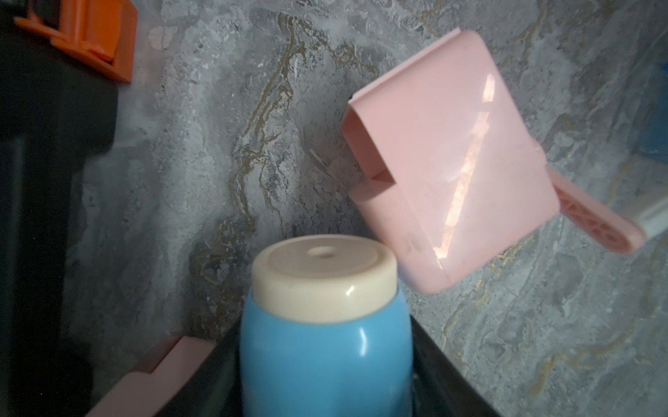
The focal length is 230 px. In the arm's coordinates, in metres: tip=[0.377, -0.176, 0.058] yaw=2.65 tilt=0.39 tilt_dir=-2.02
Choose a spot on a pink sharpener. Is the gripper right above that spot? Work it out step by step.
Pink sharpener: at (460, 188)
Where the gripper would land: (330, 279)
Offset right in the picture ≈ 0.047 m
Offset up in the picture ≈ 0.055 m
Picture right, in the arm's axes = (cos(yaw), sin(yaw)) = (cos(2.65), sin(2.65)) = (-0.882, 0.472)
Picture up, in the arm's axes = (-sin(yaw), cos(yaw)) = (-0.472, -0.882)
Move = offset right × picture right + offset up × picture up = 0.047 × (-0.882, 0.472) + 0.055 × (-0.472, -0.882) = (-0.067, -0.026) m
Target = tip + move = (0.377, -0.176) + (-0.067, -0.026) = (0.310, -0.202) m
Length of the move = √((-0.067)² + (-0.026)²) = 0.072 m
Lined up (within 0.02 m)? 0.072 ≥ 0.02, so no
